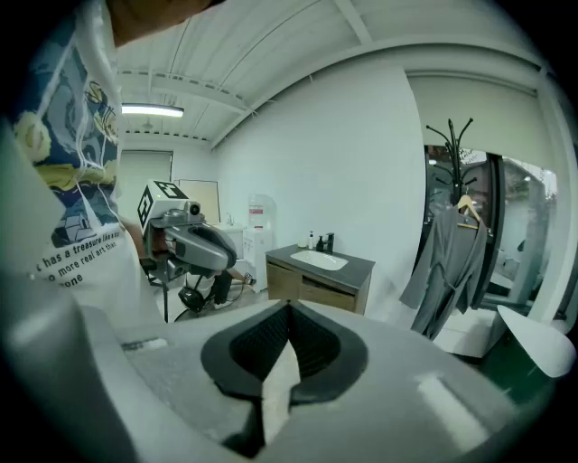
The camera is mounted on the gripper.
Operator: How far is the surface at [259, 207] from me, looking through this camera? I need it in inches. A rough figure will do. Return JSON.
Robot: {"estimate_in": 64}
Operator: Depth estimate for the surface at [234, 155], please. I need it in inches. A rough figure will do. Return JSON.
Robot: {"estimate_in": 90}
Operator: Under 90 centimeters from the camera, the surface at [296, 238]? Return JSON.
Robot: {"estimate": false}
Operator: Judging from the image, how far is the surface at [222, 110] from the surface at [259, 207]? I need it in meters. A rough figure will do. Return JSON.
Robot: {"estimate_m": 2.07}
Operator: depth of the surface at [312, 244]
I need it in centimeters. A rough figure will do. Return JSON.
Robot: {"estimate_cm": 127}
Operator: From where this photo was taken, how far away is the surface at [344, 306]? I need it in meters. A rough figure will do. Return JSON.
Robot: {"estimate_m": 0.70}
